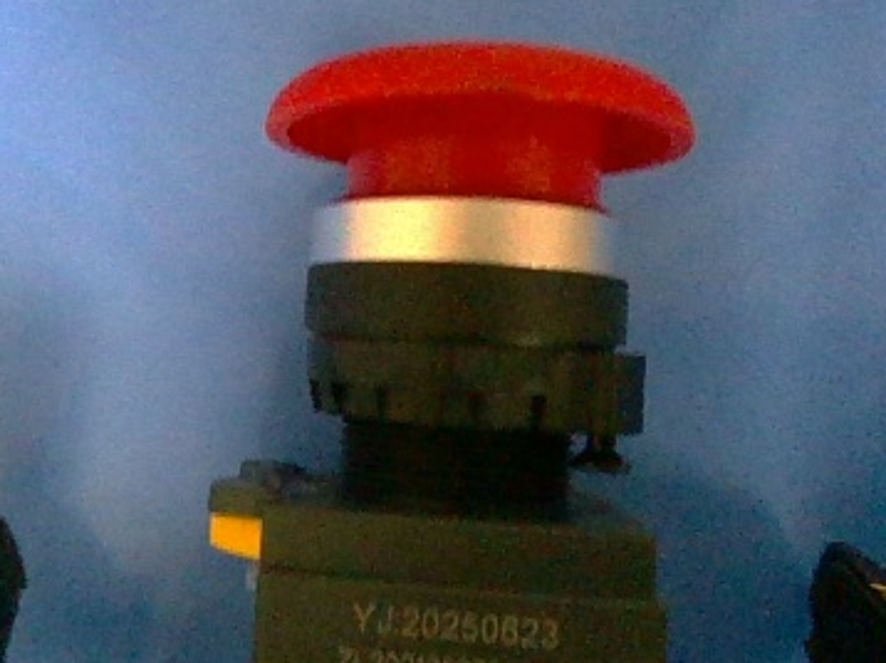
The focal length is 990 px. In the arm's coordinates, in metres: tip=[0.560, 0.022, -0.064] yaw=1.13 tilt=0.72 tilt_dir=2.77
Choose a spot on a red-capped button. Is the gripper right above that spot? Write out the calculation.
Red-capped button: at (481, 127)
Going straight down, the gripper lands at: (395, 534)
Error right in the picture ≈ 0.005 m
Error up in the picture ≈ 0.032 m
Picture right, in the arm's axes = (cos(yaw), sin(yaw)) = (cos(1.13), sin(1.13)) = (0.427, 0.904)
Picture up, in the arm's axes = (-sin(yaw), cos(yaw)) = (-0.904, 0.427)
Move = error right × picture right + error up × picture up = 0.005 × (0.427, 0.904) + 0.032 × (-0.904, 0.427) = (-0.027, 0.018) m
Goal = tip + move = (0.560, 0.022) + (-0.027, 0.018) = (0.533, 0.040) m
Distance to move = √((-0.027)² + 0.018²) = 0.032 m
Lined up (within 0.02 m)? 0.032 ≥ 0.02, so no
